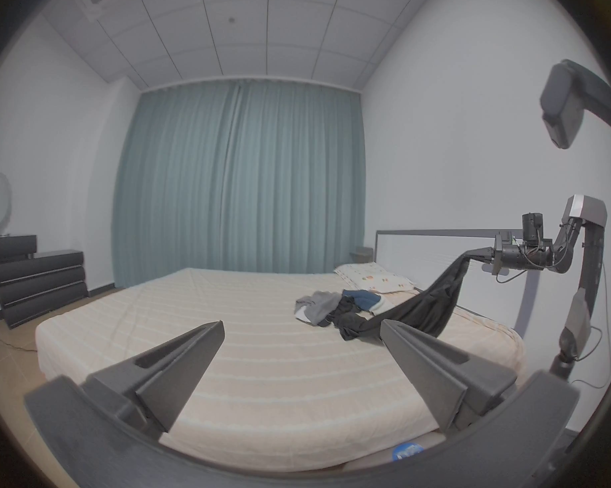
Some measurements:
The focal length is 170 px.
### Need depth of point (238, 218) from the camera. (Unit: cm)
Maybe 180.6cm.

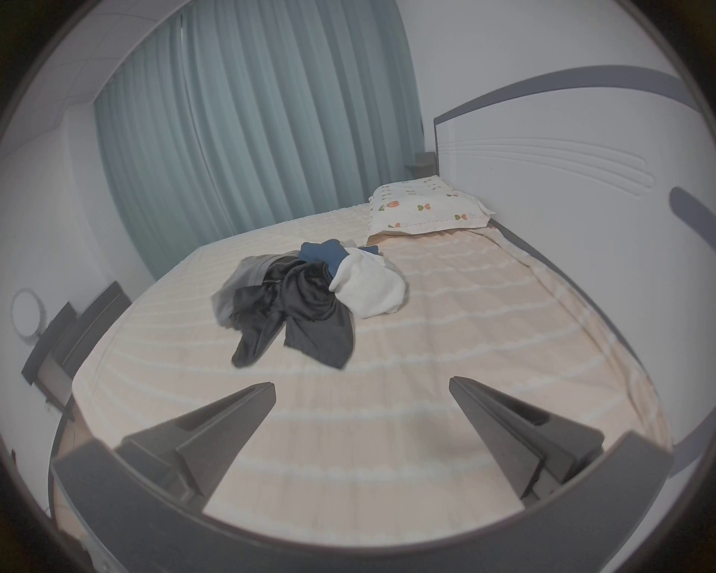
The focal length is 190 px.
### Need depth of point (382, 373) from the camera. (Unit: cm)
Maybe 27.5cm.

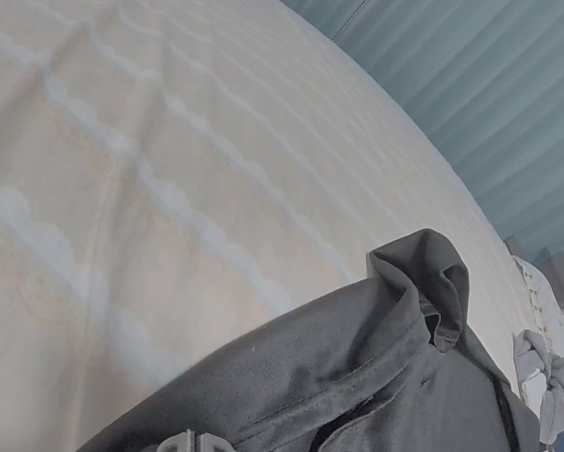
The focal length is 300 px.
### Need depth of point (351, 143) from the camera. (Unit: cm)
Maybe 41.4cm.

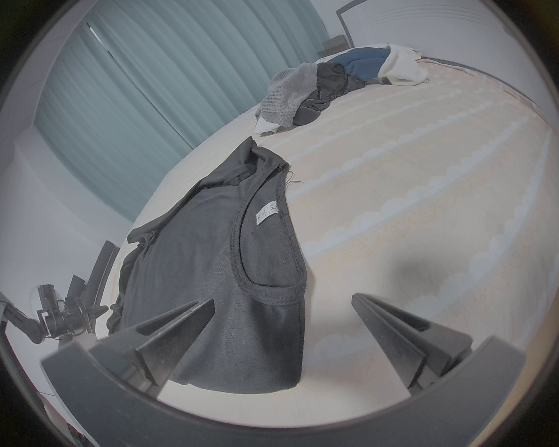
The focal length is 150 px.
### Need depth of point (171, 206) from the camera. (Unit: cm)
Maybe 41.3cm.

